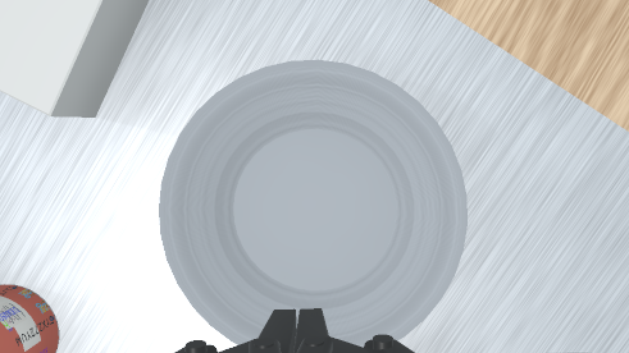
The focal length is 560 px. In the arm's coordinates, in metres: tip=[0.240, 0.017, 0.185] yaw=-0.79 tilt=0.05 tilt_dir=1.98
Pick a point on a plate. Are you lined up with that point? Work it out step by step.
Plate: at (313, 203)
Going straight down, the gripper lands at: (323, 236)
Gap right in the picture ≈ -0.004 m
Gap up in the picture ≈ 0.017 m
Picture right, in the arm's axes = (cos(yaw), sin(yaw)) = (cos(-0.79), sin(-0.79)) = (0.704, -0.710)
Picture up, in the arm's axes = (-sin(yaw), cos(yaw)) = (0.710, 0.704)
Move = gap right × picture right + gap up × picture up = -0.004 × (0.704, -0.710) + 0.017 × (0.710, 0.704) = (0.009, 0.015) m
Goal = tip + move = (0.240, 0.017) + (0.009, 0.015) = (0.249, 0.032) m
Length of the move = √(0.009² + 0.015²) = 0.017 m
Lined up (within 0.02 m)? 0.017 < 0.02, so yes
